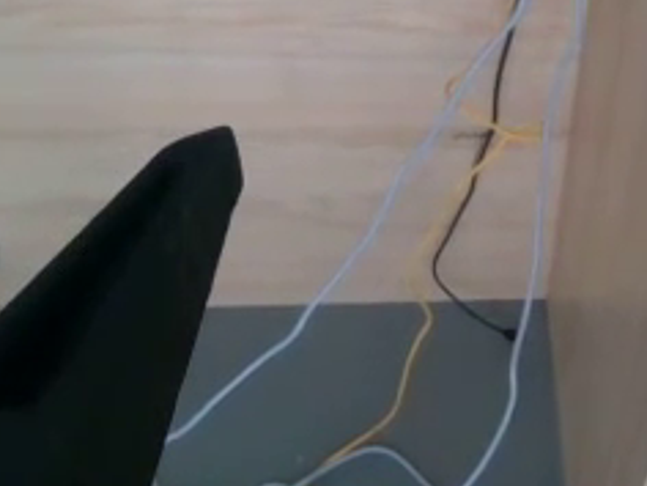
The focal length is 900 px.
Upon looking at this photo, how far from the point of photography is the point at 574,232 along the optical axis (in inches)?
36.12

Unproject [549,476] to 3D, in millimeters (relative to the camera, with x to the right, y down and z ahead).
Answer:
(261, 272, 1028)

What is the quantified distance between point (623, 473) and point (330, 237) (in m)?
0.519

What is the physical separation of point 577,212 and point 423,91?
20.1 centimetres

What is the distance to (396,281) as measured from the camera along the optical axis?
1158 millimetres

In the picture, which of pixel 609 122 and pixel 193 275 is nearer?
pixel 193 275

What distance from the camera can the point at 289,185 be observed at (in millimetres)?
1058

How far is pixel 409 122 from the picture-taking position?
3.160ft

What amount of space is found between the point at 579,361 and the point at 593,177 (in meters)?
0.205

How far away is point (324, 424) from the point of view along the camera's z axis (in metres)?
1.106

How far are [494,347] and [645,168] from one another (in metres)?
0.544

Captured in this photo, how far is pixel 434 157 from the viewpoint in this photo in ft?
3.259

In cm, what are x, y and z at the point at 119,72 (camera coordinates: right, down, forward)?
(-19.7, -17.0, 96.3)

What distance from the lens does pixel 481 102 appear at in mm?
927

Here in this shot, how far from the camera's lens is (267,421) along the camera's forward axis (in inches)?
44.17

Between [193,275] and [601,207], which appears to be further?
[601,207]

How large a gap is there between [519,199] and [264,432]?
406mm

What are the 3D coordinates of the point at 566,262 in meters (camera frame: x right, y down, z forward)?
(0.265, 0.025, 0.965)

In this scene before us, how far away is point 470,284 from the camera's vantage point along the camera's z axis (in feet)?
3.772

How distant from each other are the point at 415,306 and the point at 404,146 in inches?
10.31
